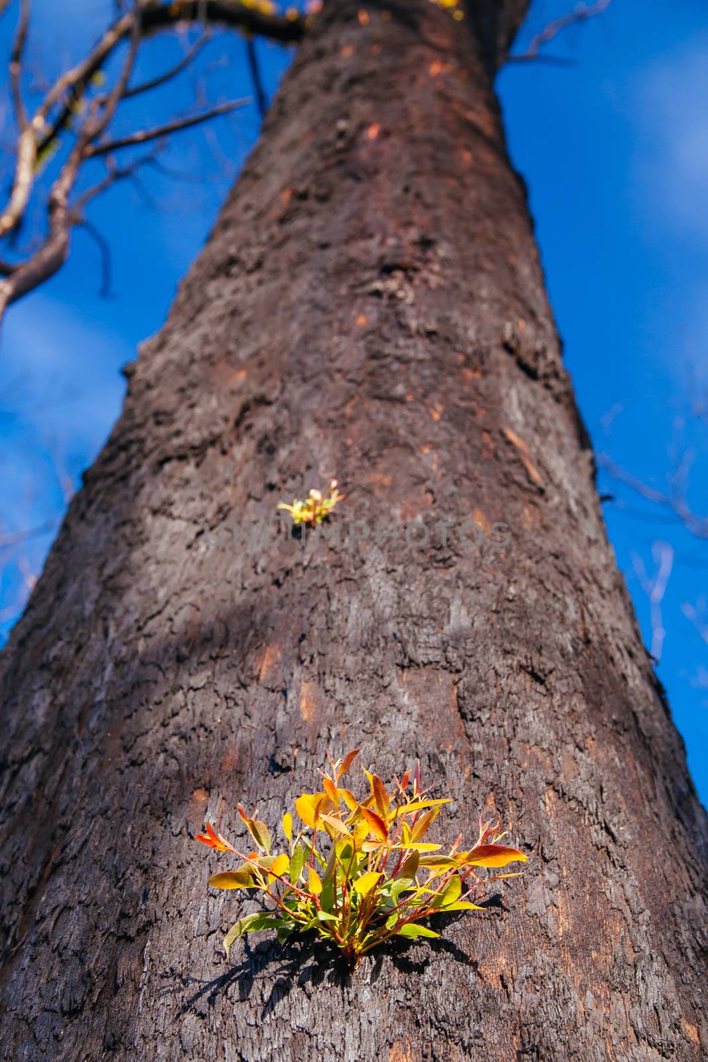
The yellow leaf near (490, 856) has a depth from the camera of 26 in.
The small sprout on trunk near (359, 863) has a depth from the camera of 26 in.
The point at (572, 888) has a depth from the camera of 28 in.
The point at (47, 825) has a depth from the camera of 33 in.
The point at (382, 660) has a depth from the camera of 32 in.
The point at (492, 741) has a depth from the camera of 30 in.
